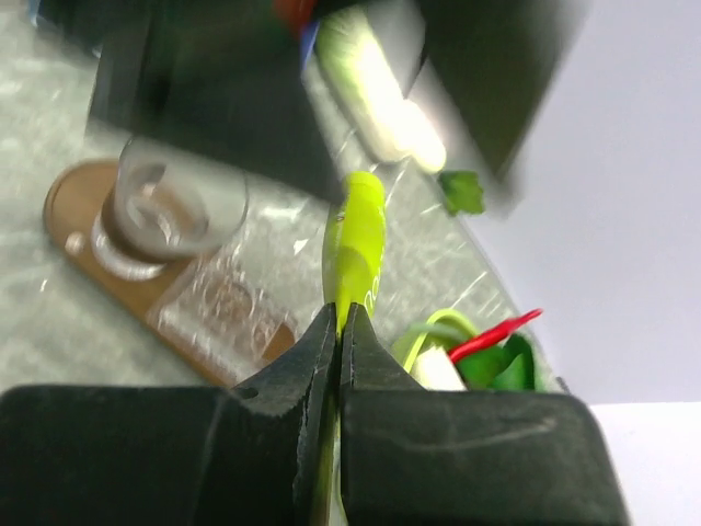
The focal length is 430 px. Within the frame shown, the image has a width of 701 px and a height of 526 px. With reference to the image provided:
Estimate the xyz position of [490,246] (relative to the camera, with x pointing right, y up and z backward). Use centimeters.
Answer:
(24.0, 2.7, -78.5)

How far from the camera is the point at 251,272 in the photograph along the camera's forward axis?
440 millimetres

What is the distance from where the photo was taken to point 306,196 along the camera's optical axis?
5.49 inches

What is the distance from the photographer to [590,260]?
27.47 inches

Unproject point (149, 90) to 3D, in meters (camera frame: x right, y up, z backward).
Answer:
(-0.048, 0.039, -0.099)

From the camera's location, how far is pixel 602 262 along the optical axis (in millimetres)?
690

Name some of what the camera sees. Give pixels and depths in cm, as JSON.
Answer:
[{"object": "toothpaste", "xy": [356, 236], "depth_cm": 17.6}]

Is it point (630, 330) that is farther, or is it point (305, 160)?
point (630, 330)

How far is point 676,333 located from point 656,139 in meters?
0.333

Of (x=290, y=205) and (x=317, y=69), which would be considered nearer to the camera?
(x=290, y=205)

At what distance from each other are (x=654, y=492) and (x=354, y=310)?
78.0 cm

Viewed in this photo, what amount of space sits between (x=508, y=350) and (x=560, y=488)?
542mm

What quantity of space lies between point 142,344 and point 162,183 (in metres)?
0.137

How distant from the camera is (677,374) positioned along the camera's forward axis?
0.727 meters

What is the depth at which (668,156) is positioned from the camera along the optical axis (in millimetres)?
558

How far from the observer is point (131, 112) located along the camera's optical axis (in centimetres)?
9.9

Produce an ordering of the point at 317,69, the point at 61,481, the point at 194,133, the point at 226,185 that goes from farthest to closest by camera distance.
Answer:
1. the point at 317,69
2. the point at 226,185
3. the point at 194,133
4. the point at 61,481

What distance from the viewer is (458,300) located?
678 mm
